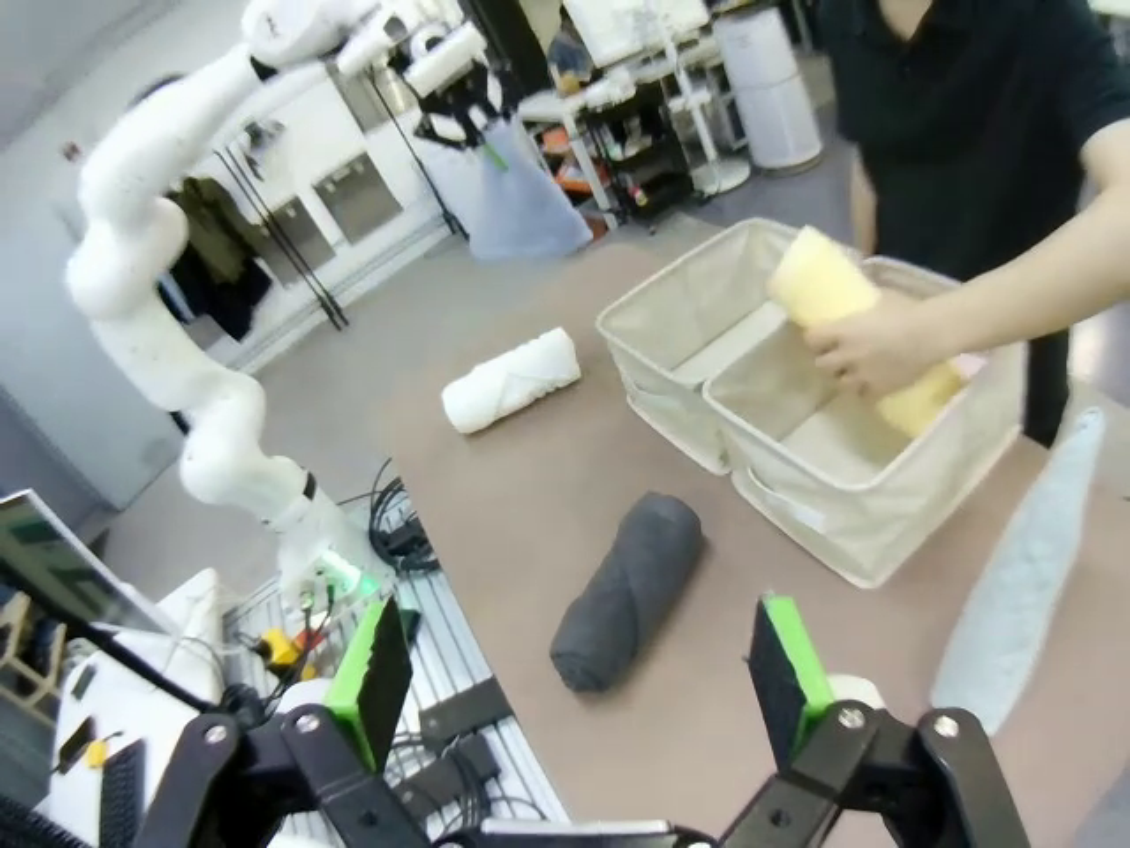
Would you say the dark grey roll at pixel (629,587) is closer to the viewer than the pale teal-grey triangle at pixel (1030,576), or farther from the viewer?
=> farther
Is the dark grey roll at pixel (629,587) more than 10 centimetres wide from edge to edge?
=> no
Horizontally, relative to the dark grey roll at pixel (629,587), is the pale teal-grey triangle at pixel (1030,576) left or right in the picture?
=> right
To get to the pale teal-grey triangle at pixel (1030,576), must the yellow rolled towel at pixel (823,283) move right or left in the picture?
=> right
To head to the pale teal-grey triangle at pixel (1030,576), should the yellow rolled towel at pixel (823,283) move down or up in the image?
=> down
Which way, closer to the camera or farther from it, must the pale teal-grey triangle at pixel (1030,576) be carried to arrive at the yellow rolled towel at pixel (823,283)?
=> farther
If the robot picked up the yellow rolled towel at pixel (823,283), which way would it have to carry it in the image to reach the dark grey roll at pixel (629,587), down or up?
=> down
